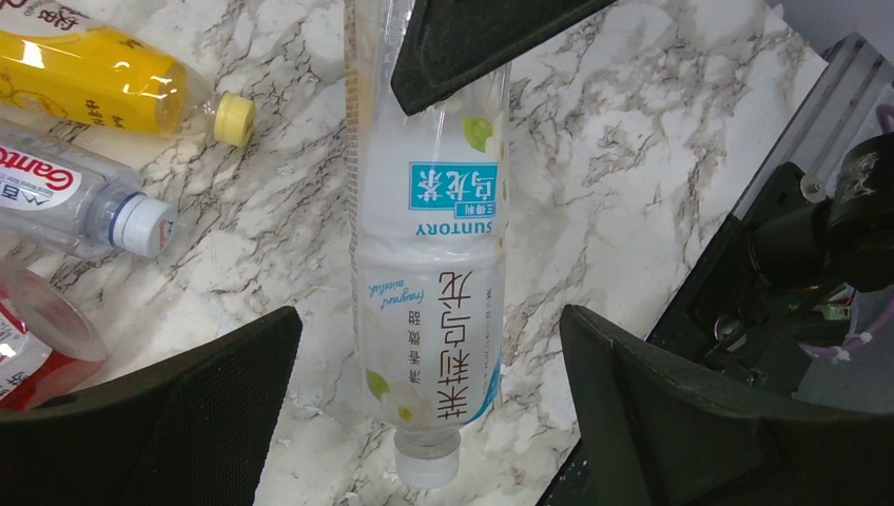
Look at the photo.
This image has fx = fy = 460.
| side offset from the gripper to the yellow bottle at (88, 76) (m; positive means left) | +0.185 |
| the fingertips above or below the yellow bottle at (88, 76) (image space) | below |
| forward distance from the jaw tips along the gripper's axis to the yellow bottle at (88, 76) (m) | 0.150 |
